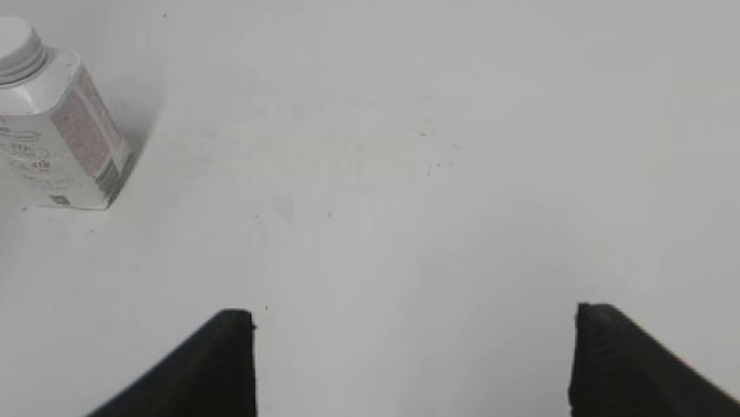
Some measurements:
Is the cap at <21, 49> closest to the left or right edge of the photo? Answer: left
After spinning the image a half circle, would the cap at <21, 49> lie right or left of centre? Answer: right
